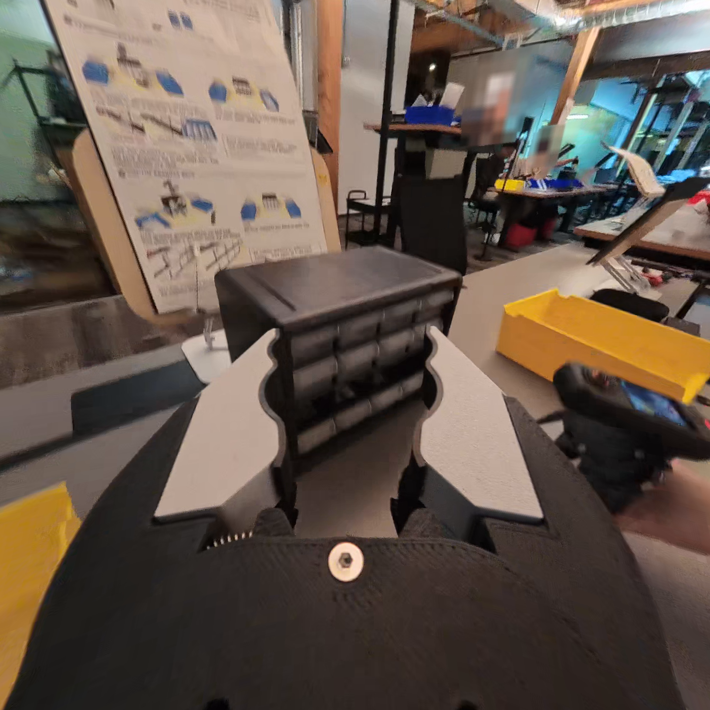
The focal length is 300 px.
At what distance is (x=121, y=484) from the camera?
0.067 m

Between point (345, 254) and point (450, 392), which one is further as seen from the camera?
point (345, 254)

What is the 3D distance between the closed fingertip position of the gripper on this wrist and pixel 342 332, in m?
0.142

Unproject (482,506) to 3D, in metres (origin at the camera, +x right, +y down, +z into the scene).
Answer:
(0.026, 0.031, 0.062)

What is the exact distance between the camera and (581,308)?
652mm

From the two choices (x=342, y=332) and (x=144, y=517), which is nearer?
(x=144, y=517)

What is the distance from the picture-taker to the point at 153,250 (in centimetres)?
38.2

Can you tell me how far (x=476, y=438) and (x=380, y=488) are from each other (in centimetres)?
31.7

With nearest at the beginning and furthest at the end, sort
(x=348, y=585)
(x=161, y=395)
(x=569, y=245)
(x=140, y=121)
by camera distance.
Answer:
(x=348, y=585)
(x=140, y=121)
(x=161, y=395)
(x=569, y=245)

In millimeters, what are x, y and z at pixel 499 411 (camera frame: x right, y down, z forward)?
(41, 16, 85)

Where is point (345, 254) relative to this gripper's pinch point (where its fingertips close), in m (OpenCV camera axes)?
(-0.013, -0.125, 0.262)

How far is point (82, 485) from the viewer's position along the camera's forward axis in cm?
34.2

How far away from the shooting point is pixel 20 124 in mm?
4076

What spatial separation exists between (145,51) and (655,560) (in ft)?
2.678

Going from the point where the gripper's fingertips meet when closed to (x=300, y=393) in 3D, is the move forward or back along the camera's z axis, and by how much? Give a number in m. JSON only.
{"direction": "forward", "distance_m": 0.158}

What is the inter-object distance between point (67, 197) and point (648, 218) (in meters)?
6.447

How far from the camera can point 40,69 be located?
13.093ft

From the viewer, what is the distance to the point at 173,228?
0.391m

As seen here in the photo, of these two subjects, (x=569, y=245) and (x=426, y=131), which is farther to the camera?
(x=426, y=131)

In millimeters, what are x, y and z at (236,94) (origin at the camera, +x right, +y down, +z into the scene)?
(-167, -366, 419)

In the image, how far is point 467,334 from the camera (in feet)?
2.294

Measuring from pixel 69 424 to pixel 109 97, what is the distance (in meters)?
0.412

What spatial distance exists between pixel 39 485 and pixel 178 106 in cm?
48.5

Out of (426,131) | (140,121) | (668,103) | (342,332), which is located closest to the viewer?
(342,332)

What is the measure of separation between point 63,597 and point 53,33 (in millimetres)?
531

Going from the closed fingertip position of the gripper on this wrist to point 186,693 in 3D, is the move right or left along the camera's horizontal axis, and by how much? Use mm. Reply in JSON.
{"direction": "left", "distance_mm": 21}

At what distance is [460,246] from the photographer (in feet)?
4.373
